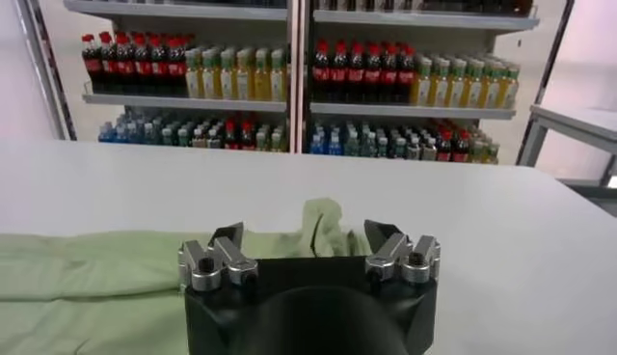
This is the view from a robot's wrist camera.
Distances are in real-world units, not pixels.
> What's the spatial distance between pixel 132,153 and pixel 346,166? No need to be exact. Tell me briefly.
~39 centimetres
> is pixel 132,153 further away than 100 centimetres from cam
Yes or no?
no
> Depth-wise, which is further back, pixel 300,27 or pixel 76,322? Tell me briefly.
Pixel 300,27 is the more distant one.
> Which sits closer to the camera, pixel 415,89 or pixel 346,166, in this frame? Tell me briefly.
Pixel 346,166, by the look of it.
> depth of pixel 539,64
No need to be exact. Tell me briefly.
About 131 centimetres from the camera.
> How far does the camera sit from pixel 372,85? No need to be exact. Tell me briefly.
That's 137 centimetres.
